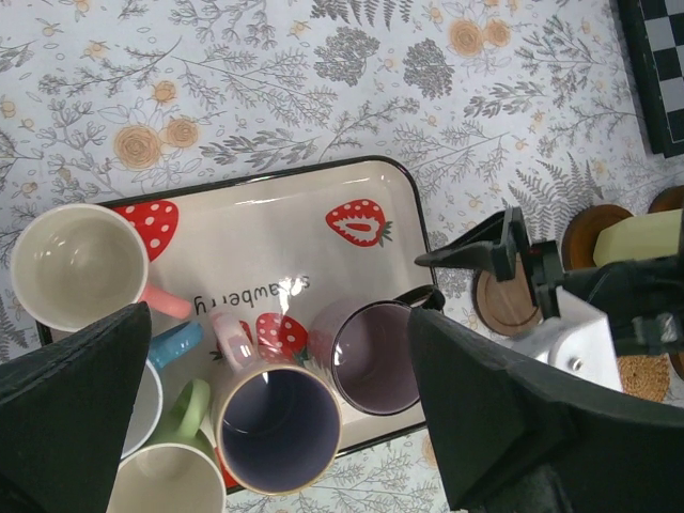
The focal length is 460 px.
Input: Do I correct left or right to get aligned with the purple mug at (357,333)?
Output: right
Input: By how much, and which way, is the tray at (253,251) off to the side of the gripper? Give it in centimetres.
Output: left 2.7 centimetres
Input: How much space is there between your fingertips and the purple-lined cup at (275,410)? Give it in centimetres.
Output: 28.1 centimetres
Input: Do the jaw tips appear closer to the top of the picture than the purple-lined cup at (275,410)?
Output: yes
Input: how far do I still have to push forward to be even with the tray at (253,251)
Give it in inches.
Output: 7.7 inches
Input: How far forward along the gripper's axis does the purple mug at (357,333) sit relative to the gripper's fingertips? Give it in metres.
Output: 0.135 metres
